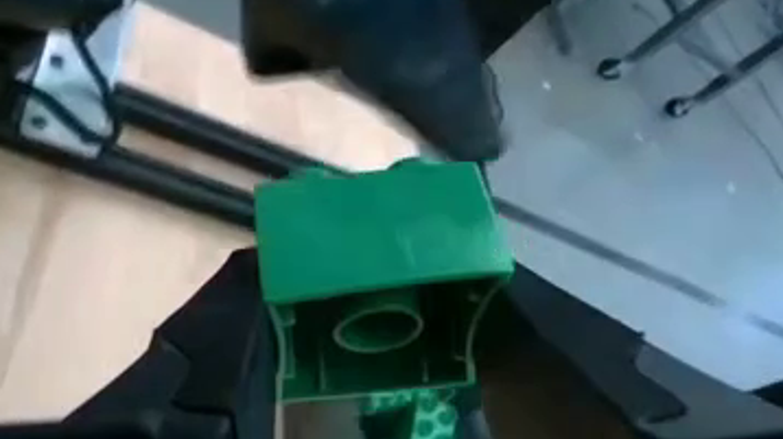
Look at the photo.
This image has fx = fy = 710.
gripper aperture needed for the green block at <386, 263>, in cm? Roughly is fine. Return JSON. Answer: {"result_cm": 3}
